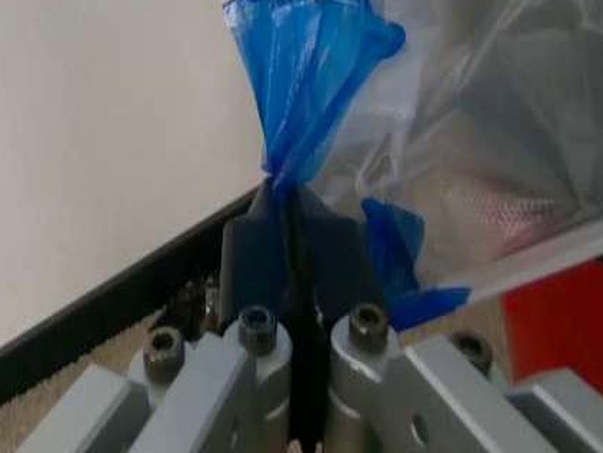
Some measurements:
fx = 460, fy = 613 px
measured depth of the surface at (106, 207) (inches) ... 16.8
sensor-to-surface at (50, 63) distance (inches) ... 14.3
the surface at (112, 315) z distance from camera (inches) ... 18.0
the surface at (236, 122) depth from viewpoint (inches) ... 17.1
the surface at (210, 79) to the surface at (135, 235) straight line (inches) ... 5.5
